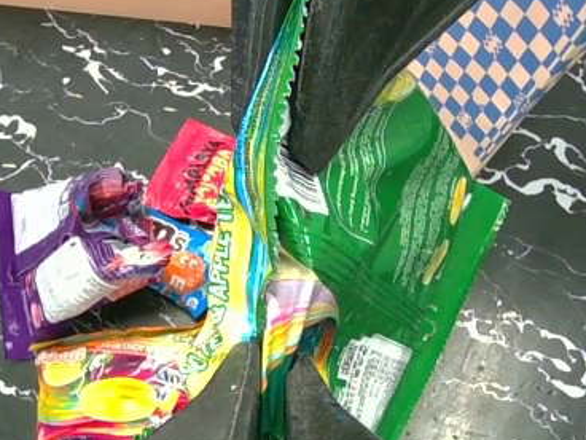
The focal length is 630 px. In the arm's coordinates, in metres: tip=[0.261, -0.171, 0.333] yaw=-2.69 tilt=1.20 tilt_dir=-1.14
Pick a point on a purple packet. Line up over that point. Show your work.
Purple packet: pixel (75, 246)
Where the gripper would land: (273, 365)
Offset right in the picture ≈ -0.120 m
Offset up in the picture ≈ 0.124 m
Picture right, in the arm's axes = (cos(yaw), sin(yaw)) = (cos(-2.69), sin(-2.69)) = (-0.900, -0.436)
Picture up, in the arm's axes = (-sin(yaw), cos(yaw)) = (0.436, -0.900)
Move = offset right × picture right + offset up × picture up = -0.120 × (-0.900, -0.436) + 0.124 × (0.436, -0.900) = (0.162, -0.059) m
New position = tip + move = (0.261, -0.171) + (0.162, -0.059) = (0.423, -0.230) m
Length of the move = √(0.162² + (-0.059)²) = 0.172 m
Lined up to begin with (within 0.02 m)? 0.172 ≥ 0.02, so no
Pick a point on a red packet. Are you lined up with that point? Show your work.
Red packet: pixel (185, 185)
Where the gripper would land: (273, 365)
Offset right in the picture ≈ -0.060 m
Offset up in the picture ≈ 0.208 m
Picture right, in the arm's axes = (cos(yaw), sin(yaw)) = (cos(-2.69), sin(-2.69)) = (-0.900, -0.436)
Picture up, in the arm's axes = (-sin(yaw), cos(yaw)) = (0.436, -0.900)
Move = offset right × picture right + offset up × picture up = -0.060 × (-0.900, -0.436) + 0.208 × (0.436, -0.900) = (0.145, -0.161) m
New position = tip + move = (0.261, -0.171) + (0.145, -0.161) = (0.406, -0.332) m
Length of the move = √(0.145² + (-0.161)²) = 0.217 m
Lined up (within 0.02 m)? 0.217 ≥ 0.02, so no
